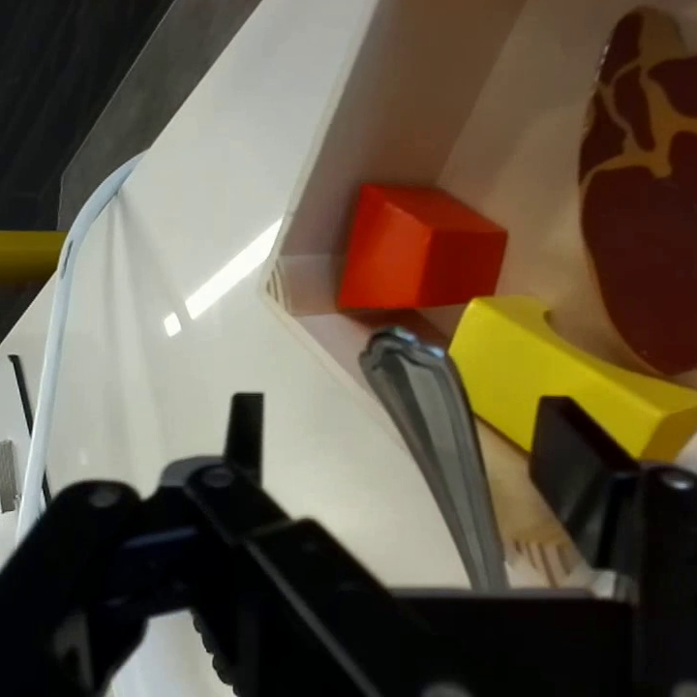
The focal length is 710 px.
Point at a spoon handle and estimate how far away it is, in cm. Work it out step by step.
Location: (444, 446)
Opposite edges: (387, 328), (503, 555)
Apparent size = sqrt((503 - 387)^2 + (555 - 328)^2) = 255 px
Actual size ≈ 5.9 cm
Depth = focal length * actual size / apparent size = 710 * 5.9 / 255 = 16.4 cm
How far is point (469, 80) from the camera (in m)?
0.225
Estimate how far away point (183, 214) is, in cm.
37.9
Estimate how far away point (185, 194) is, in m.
0.376
